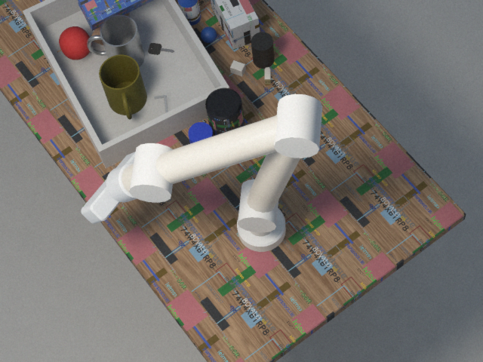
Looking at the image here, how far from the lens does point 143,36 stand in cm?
242.7

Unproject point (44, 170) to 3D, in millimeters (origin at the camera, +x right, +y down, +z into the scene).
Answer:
(-539, -28, 2997)

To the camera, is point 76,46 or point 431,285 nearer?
point 76,46

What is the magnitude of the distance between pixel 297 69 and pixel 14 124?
1034 millimetres

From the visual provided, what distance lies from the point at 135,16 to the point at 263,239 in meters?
0.629

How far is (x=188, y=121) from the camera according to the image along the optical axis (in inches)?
90.73

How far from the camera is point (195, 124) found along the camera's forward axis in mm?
2247

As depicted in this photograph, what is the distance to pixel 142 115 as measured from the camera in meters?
2.339

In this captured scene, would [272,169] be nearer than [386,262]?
Yes

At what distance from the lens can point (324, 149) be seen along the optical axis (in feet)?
7.473

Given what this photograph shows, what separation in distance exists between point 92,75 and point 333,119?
535mm

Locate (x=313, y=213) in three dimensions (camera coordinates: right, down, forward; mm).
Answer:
(146, 65, 2217)

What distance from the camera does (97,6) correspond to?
2297 millimetres

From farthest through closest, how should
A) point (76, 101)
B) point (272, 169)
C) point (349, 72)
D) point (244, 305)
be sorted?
point (349, 72) → point (76, 101) → point (244, 305) → point (272, 169)

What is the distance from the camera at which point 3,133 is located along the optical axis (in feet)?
10.027

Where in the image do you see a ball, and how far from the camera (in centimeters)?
(208,35), 238.1 centimeters

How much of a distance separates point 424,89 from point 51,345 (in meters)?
1.217

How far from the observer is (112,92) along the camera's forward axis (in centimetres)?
225.9

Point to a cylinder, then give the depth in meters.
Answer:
(263, 50), 2.308 meters
